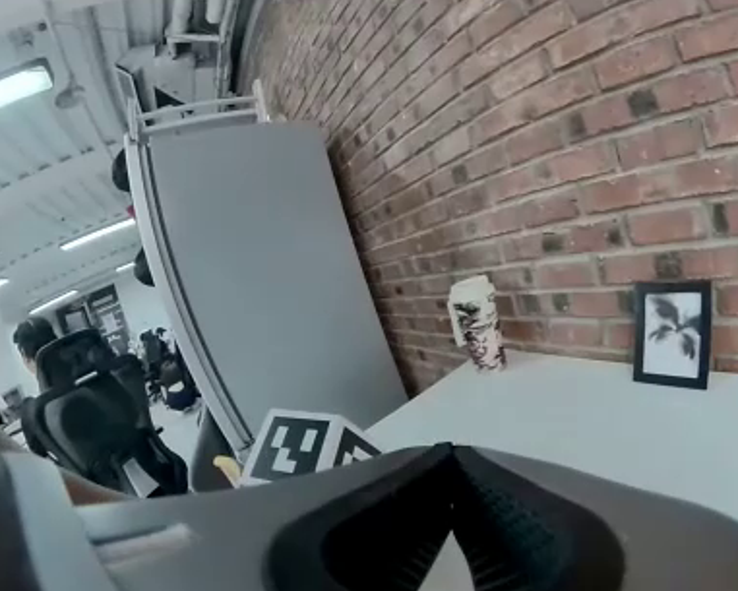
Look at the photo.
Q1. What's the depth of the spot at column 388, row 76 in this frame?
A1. About 24.8 in

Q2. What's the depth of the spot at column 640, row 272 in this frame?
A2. About 12.2 in

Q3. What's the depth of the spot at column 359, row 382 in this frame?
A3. About 35.7 in

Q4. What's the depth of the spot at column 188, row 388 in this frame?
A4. About 146.1 in

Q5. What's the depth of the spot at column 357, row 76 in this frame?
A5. About 28.8 in

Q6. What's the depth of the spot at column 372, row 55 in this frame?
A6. About 25.6 in

